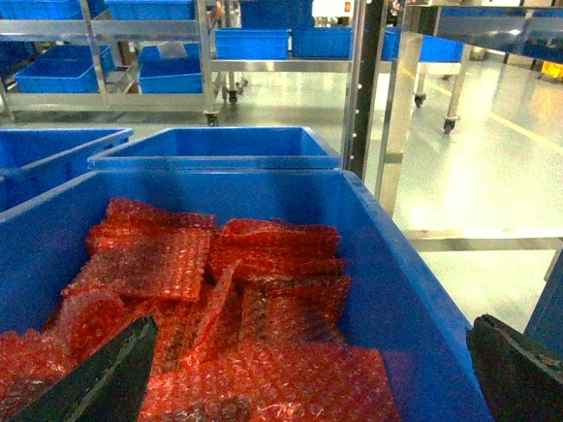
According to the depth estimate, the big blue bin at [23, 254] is three hundred fifty-three millimetres from the camera.
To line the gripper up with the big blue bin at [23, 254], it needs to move two hundred forty-two millimetres left.
